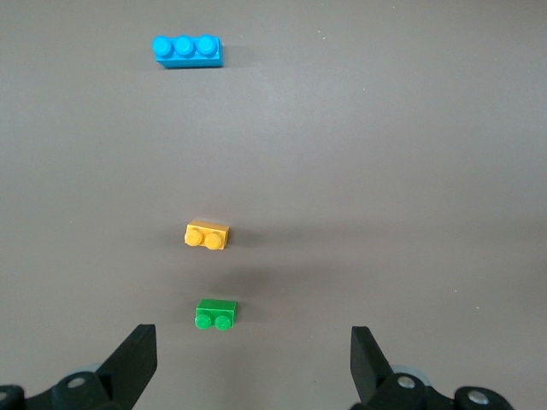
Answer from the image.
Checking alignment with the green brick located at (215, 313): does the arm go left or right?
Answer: left
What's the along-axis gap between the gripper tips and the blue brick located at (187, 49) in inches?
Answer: 13.1in
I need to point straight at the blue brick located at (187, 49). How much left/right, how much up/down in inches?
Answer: 4.6in left and 10.3in up
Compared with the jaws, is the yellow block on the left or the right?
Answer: left
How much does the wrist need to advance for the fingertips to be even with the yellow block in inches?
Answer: 13.7in
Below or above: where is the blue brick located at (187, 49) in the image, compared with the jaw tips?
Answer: above
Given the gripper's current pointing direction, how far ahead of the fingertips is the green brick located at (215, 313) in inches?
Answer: 14.6in
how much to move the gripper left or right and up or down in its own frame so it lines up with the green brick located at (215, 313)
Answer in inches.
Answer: 3.5in left and 5.7in down
